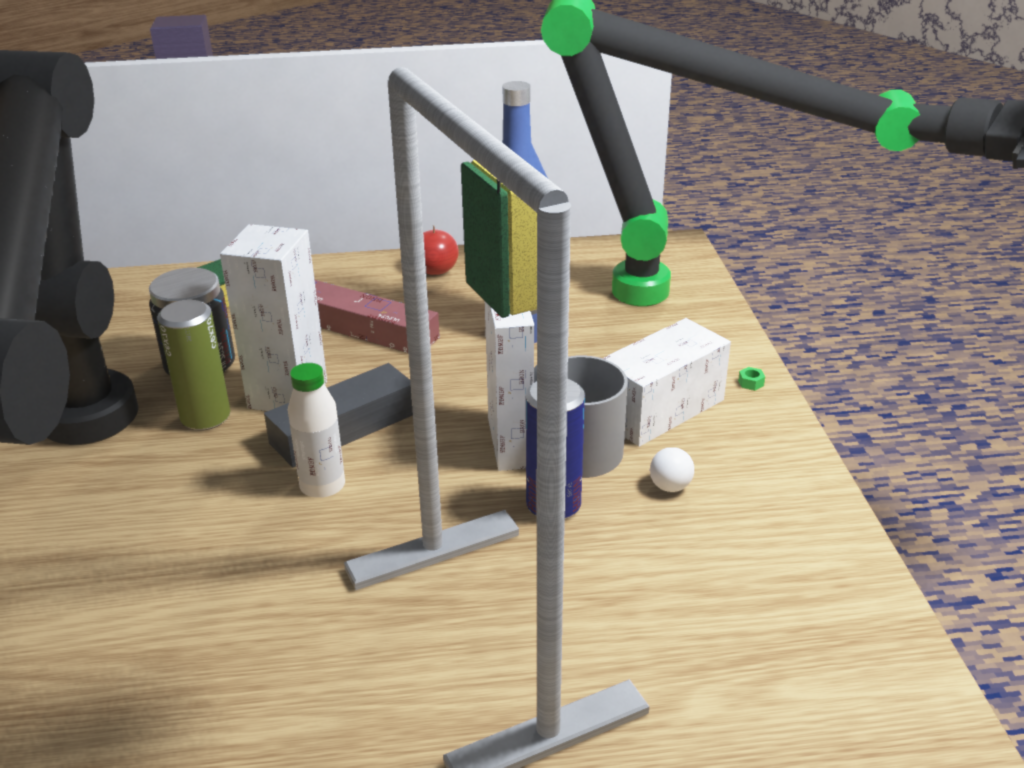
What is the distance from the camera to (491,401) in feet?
3.652

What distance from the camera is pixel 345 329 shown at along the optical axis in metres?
1.314

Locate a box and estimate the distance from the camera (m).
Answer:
[272,310], 1.112 m

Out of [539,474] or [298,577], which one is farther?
[298,577]

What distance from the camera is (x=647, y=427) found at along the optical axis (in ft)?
3.687

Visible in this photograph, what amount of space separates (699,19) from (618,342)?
12.242ft

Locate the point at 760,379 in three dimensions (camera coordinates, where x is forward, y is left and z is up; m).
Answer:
(1.208, -0.274, 0.005)

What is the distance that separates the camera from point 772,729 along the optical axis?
0.836 meters

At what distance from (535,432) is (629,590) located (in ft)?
0.531

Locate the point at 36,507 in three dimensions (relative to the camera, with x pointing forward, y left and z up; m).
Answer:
(1.062, 0.461, -0.120)

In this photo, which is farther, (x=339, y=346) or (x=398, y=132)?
(x=339, y=346)

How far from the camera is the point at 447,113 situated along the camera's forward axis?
2.225 feet

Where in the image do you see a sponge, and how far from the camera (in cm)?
(498, 243), 66.6 cm

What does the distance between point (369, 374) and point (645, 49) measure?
1.561 ft

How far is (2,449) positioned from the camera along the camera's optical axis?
3.738 ft

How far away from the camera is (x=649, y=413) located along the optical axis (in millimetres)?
1115

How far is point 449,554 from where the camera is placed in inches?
38.97

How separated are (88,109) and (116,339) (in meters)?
0.344

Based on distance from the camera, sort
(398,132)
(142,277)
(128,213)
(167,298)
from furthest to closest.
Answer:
(128,213)
(142,277)
(167,298)
(398,132)
